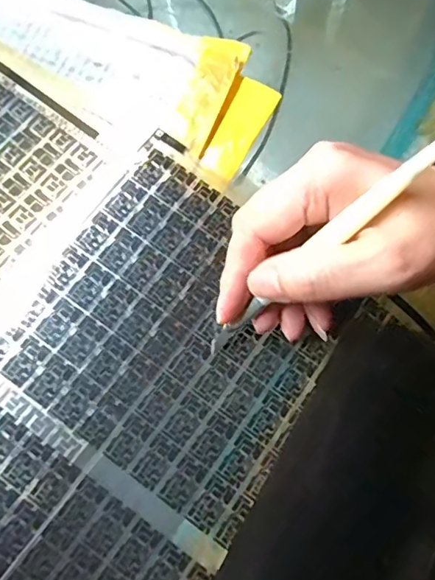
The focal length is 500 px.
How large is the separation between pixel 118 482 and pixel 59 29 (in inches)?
9.66

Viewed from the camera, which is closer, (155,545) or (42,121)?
(155,545)

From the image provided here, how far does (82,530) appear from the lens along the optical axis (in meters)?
0.225

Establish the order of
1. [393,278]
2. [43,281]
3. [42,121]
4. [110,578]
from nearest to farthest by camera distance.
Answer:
[393,278] → [110,578] → [43,281] → [42,121]

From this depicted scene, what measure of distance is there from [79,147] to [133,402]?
0.437 feet

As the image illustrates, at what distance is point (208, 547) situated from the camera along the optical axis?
0.222 meters

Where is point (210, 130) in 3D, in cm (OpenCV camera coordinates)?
(-0.4, -8.5, 26.6)

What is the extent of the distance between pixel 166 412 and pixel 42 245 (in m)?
0.101

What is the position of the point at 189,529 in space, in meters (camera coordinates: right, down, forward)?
(-0.011, 0.102, 0.223)

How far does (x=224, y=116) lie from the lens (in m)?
0.270

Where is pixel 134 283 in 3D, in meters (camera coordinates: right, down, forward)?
(-0.040, -0.004, 0.247)

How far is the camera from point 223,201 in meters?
0.257

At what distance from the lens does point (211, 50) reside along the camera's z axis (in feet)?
0.912

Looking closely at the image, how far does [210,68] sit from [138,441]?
195 mm

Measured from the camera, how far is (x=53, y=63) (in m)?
0.284

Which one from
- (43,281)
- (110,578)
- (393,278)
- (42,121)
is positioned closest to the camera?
(393,278)

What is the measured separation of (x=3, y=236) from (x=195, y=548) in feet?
0.555

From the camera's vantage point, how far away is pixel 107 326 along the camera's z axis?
0.796ft

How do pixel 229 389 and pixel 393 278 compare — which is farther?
pixel 229 389

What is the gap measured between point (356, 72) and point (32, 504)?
1.531 ft

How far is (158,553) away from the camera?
22.1 cm

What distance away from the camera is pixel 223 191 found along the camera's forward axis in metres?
0.258

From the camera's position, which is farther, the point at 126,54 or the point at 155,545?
the point at 126,54
